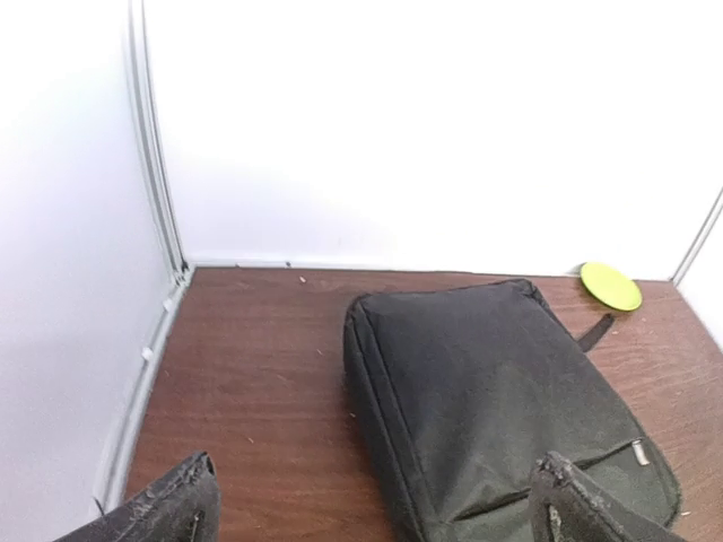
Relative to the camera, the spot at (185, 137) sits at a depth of 52.7 centimetres.
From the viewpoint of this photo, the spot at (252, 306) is 58.3 centimetres away.
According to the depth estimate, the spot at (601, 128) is 55.2 centimetres from the camera.
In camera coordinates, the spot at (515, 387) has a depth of 34.8 centimetres.
